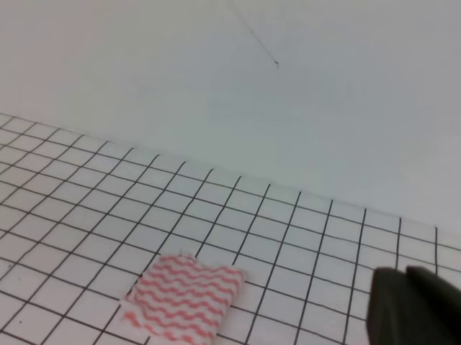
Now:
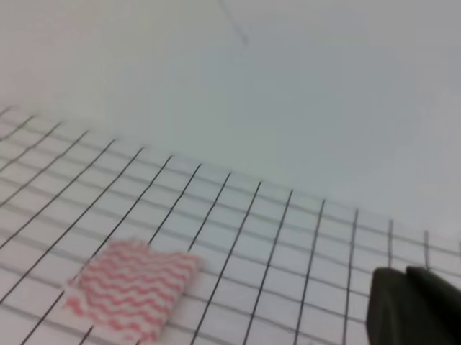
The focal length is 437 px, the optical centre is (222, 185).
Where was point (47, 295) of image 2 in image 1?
[106, 308]
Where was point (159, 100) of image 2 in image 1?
[199, 117]
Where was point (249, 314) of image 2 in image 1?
[294, 325]
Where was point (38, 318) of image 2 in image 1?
[99, 330]
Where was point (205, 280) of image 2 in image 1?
[251, 292]
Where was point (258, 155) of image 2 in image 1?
[296, 166]
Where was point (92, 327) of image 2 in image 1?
[149, 338]
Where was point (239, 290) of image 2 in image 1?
[284, 301]
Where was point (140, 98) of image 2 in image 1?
[181, 115]
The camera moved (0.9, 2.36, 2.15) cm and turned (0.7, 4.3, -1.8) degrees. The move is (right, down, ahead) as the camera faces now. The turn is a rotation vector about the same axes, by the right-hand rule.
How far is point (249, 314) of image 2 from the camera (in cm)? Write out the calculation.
In image 1: (294, 325)
Lens distortion: small
With the camera's turn undone = (294, 325) rotated by (-0.7, -4.3, 1.8) degrees = (256, 331)
Parallax in y = 331 − 314 = 17 px
Pixels from centre = 331 − 185 = 146 px
Depth = (focal length × move down − pixels from centre × move ahead) ÷ parallax = (437 × 2.36 − 146 × 2.15) ÷ 17 = (1031.32 − 313.9) ÷ 17 = 717.42 ÷ 17 = 42.2 cm
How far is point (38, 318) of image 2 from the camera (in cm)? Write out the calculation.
In image 1: (99, 330)
Lens distortion: small
With the camera's turn undone = (99, 330) rotated by (-0.7, -4.3, 1.8) degrees = (57, 335)
Parallax in x = 57 − 38 = 19 px
Pixels from centre = 57 − 222 = -165 px
Depth = (focal length × move right − pixels from centre × move ahead) ÷ parallax = (437 × 0.9 − (-165) × 2.15) ÷ 19 = (393.3 − (-354.75)) ÷ 19 = 748.05 ÷ 19 = 39.4 cm
